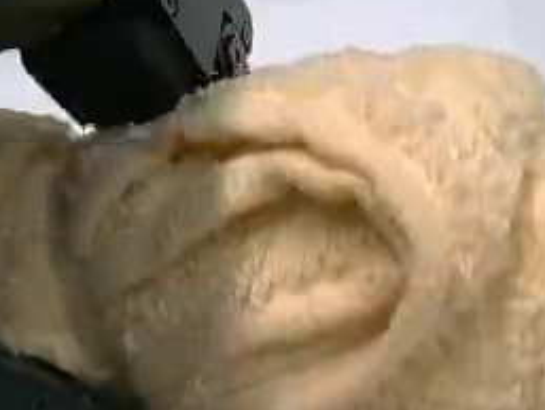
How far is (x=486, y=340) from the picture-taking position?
110mm

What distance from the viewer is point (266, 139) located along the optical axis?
0.354 ft

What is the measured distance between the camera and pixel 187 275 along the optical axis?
0.110 meters

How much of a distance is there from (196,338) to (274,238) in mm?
17

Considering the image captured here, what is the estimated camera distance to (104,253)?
11.2 cm

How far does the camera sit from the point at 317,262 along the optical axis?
0.108m

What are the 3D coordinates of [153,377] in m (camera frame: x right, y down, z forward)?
(-0.016, 0.023, 0.112)

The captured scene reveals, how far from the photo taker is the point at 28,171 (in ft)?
0.383

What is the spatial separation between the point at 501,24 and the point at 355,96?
131 millimetres

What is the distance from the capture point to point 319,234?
0.354 feet

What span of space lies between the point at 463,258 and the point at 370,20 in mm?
153

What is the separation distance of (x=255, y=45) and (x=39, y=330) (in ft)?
0.511

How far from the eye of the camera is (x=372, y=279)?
10.7 cm

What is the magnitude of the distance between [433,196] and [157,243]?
0.115 ft

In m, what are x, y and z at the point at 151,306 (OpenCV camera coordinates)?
(-0.016, 0.014, 0.111)

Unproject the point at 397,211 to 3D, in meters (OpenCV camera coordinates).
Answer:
(0.014, 0.001, 0.103)

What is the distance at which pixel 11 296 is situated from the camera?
0.113 meters
